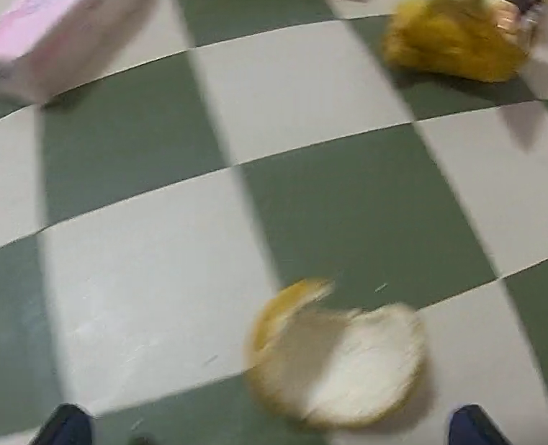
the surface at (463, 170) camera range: 8.2 inches.
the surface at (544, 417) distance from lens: 5.9 inches.
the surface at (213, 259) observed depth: 7.2 inches.
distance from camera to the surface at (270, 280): 7.1 inches.
